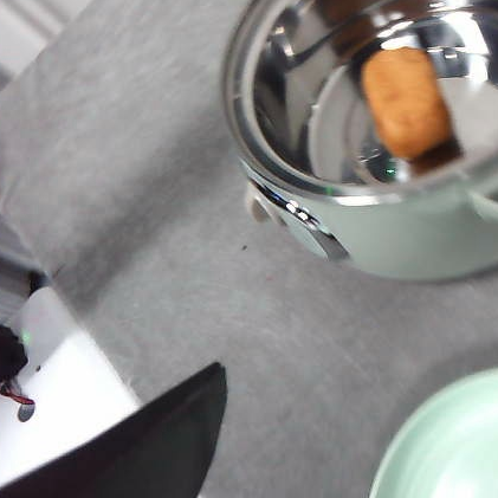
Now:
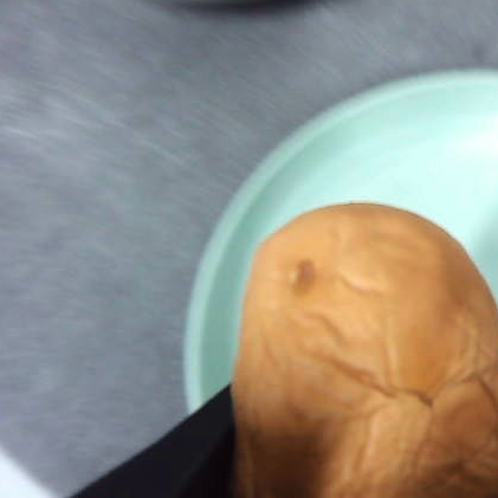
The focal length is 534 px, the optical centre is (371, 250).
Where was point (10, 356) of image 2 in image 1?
[249, 485]
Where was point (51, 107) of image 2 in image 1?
[293, 322]
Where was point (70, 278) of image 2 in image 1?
[292, 441]
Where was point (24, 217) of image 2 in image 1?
[269, 393]
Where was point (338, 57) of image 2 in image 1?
[477, 322]
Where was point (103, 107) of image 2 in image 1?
[324, 328]
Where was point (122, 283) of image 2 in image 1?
[322, 451]
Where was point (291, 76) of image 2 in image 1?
[444, 329]
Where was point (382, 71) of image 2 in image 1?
out of view
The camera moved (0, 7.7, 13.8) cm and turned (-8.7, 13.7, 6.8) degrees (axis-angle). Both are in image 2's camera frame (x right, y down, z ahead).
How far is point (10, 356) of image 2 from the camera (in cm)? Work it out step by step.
In image 1: (249, 485)
Lens distortion: small
With the camera's turn undone = (249, 485) rotated by (8.7, -13.7, -6.8) degrees = (142, 428)
Disparity in x = 142 − 10 = 132 px
Pixels from centre = 142 − 371 = -229 px
Depth = (focal length × move right − pixels from centre × move ahead) ÷ disparity = (534 × 0 − (-229) × 13.8) ÷ 132 = (0 − (-3160.2)) ÷ 132 = 3160.2 ÷ 132 = 23.9 cm
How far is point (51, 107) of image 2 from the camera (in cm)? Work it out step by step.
In image 1: (293, 322)
Lens distortion: small
With the camera's turn undone = (293, 322) rotated by (8.7, -13.7, -6.8) degrees = (162, 259)
Disparity in y = 259 − 107 = 152 px
Pixels from centre = 259 − 250 = 9 px
Depth = (focal length × move down − pixels from centre × move ahead) ÷ disparity = (534 × 7.7 − 9 × 13.8) ÷ 152 = (4111.8 − 124.2) ÷ 152 = 3987.6 ÷ 152 = 26.2 cm
